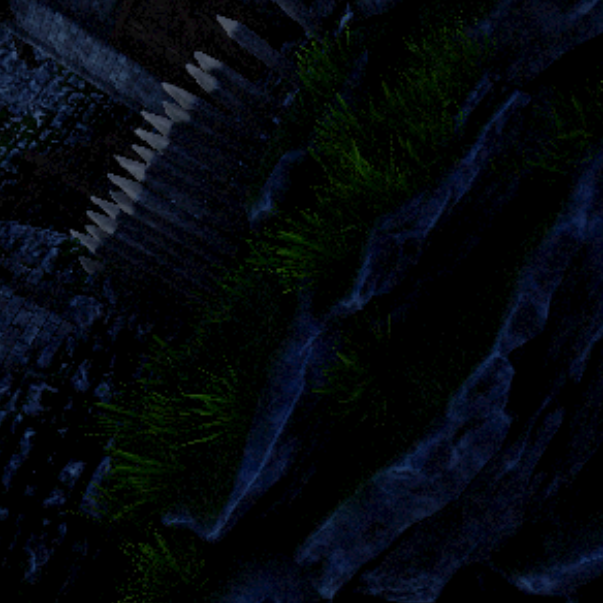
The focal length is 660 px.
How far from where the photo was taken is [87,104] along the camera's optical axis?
83.4 feet

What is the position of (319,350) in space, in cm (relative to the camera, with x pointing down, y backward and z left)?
(43, -633, -15)

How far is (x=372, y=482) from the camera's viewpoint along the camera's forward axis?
19.2ft

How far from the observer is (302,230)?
6.37 meters

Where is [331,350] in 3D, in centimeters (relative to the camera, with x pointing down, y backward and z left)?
(44, -637, -27)

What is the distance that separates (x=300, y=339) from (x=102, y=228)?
433 centimetres

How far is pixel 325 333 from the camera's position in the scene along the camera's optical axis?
6350 mm

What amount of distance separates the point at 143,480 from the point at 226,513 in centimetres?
109

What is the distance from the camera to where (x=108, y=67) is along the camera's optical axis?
44.7 feet

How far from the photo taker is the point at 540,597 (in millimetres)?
7757

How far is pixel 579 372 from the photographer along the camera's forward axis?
611 cm

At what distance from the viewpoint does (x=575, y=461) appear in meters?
6.53

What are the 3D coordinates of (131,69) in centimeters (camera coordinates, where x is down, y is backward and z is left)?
(-497, -1348, 365)

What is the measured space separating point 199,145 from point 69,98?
18.8m

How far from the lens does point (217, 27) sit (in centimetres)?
1224
